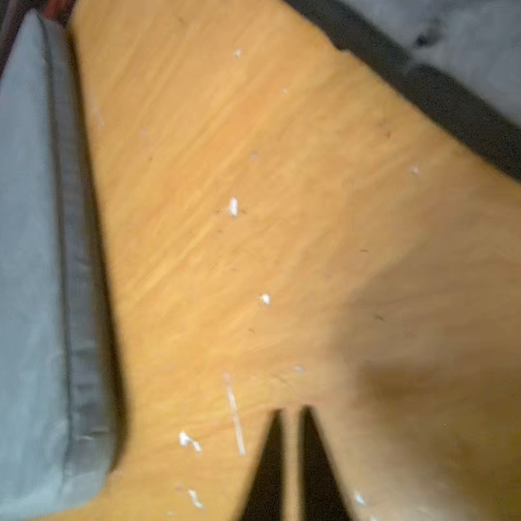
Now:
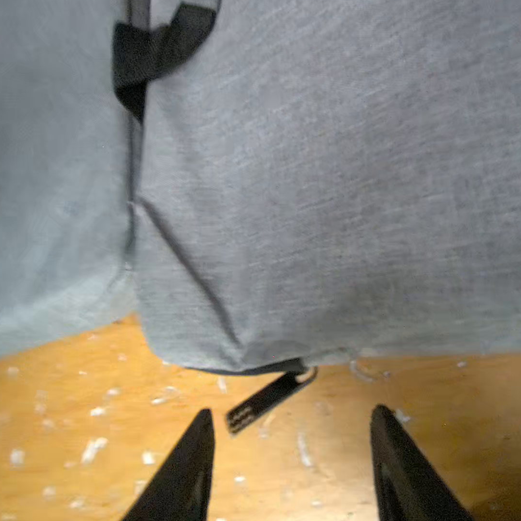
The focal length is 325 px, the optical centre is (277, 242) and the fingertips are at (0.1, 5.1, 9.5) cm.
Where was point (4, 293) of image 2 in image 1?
[3, 486]
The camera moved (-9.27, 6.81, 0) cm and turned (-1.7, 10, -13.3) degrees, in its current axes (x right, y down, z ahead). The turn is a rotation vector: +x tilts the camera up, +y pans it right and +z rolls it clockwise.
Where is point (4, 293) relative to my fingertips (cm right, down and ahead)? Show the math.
In image 1: (3, 486)
Lens distortion: small
With the camera's turn undone = (3, 486) rotated by (1.7, -10, 13.3) degrees = (-166, 431)
Parallax in x = -166 - 4 = -170 px
Pixels from centre = -166 - 277 = -443 px
Depth = (focal length × move right - pixels from centre × move ahead) / parallax = (325 × (-9.27) - (-443) × 0) / (-170) = (-3012.75 - 0) / (-170) = -3012.75 / (-170) = 17.7 cm
Right of the camera ≈ -15.0 cm
Down from the camera ≈ 2.6 cm
Offset = (right, down, depth) - fingertips = (-15.0, 2.6, 17.7) - (0.1, 5.1, 9.5) = (-15.1, -2.5, 8.2) cm
Between the fingers? no
